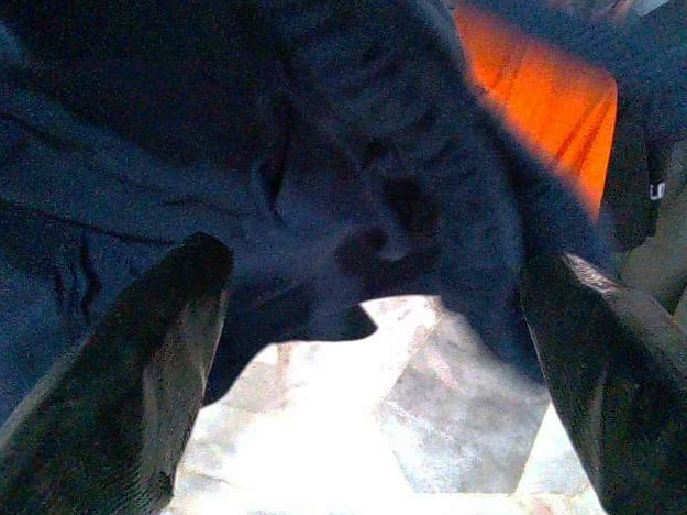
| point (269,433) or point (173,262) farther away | point (269,433) |
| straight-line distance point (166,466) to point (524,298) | 0.075m |
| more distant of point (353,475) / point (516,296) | point (353,475) |
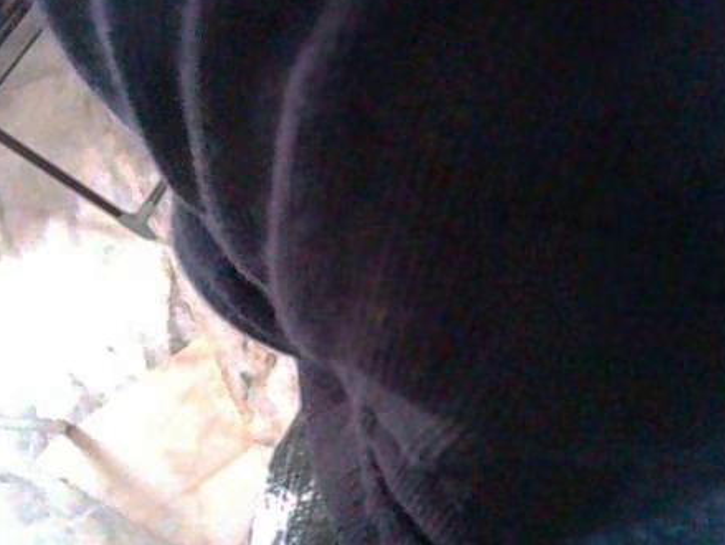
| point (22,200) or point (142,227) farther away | point (22,200) |
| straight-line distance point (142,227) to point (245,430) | 0.392m |
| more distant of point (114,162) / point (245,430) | point (114,162) |
